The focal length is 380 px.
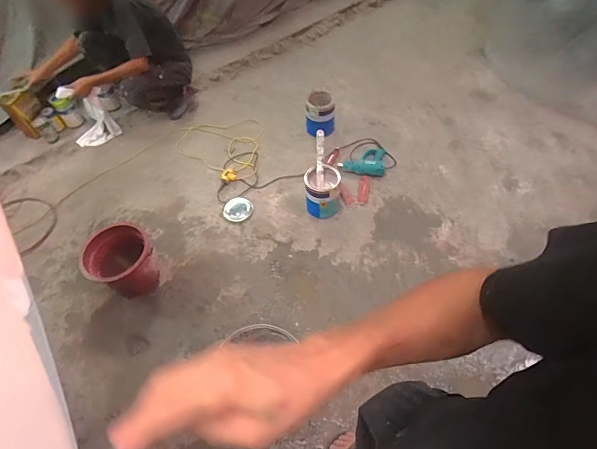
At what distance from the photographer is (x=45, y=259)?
1730 millimetres

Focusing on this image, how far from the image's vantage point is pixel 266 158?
2.007 m

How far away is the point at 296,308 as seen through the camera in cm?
151.4

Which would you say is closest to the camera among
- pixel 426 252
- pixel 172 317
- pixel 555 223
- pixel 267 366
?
pixel 267 366

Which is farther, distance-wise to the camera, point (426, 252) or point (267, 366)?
point (426, 252)

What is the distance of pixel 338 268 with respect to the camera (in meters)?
1.648

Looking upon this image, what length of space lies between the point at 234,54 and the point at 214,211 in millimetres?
1406

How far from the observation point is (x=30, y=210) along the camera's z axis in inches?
72.07

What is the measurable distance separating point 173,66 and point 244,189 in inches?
30.10

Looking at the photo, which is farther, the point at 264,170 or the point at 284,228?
the point at 264,170

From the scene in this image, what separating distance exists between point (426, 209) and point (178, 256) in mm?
1222

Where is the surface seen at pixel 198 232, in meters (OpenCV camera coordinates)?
(-0.472, 0.039, 1.775)

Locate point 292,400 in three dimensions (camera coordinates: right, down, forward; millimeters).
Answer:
(-4, 127, 271)

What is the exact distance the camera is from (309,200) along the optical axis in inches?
67.22

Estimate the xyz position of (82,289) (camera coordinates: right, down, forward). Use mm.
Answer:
(-949, 283, 1652)

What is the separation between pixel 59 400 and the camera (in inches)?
11.69

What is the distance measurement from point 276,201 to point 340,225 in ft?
1.125

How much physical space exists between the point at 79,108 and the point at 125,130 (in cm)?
24.8

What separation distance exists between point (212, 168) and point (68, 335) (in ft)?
3.207

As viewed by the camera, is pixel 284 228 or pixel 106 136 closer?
pixel 284 228

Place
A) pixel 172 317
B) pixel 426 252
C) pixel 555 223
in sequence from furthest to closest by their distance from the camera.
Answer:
pixel 555 223 > pixel 426 252 > pixel 172 317

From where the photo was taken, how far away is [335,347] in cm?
31.4

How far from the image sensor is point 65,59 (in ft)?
6.282
